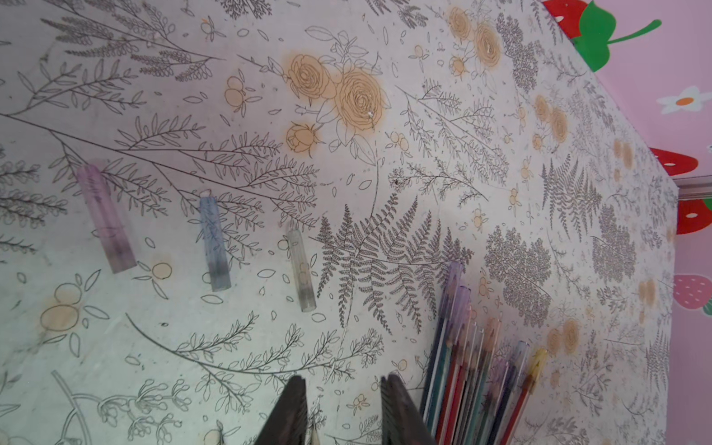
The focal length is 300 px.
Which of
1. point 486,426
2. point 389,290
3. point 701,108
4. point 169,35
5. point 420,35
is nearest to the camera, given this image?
point 169,35

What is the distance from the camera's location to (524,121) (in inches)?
13.04

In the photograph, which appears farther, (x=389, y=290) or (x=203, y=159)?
(x=389, y=290)

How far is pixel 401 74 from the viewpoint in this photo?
240 millimetres

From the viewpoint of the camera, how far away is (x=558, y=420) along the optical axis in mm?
351

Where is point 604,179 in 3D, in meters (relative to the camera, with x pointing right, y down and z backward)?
(0.347, -0.057, -0.432)

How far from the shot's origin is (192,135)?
0.529 feet

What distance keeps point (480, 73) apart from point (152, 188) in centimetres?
29.1

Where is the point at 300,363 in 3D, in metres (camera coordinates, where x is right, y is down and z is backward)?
(-0.035, 0.082, -0.190)

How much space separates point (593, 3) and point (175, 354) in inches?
21.30

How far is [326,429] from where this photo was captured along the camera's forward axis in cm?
19.9

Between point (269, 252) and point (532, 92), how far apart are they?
1.093 feet

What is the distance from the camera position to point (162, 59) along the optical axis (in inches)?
6.07

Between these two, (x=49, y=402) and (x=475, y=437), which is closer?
(x=49, y=402)

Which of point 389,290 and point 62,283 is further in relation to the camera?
point 389,290

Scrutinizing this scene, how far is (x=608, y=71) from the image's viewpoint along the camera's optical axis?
17.76 inches

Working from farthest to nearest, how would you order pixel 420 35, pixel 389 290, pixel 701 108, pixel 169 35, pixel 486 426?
pixel 701 108, pixel 486 426, pixel 420 35, pixel 389 290, pixel 169 35

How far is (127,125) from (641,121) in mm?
710

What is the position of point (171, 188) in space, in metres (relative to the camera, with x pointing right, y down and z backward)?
(-0.097, -0.017, -0.156)

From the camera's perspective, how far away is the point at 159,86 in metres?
0.15

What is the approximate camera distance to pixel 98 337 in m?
0.14

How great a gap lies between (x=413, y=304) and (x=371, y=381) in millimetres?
61

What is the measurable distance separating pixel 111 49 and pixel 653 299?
0.75 metres
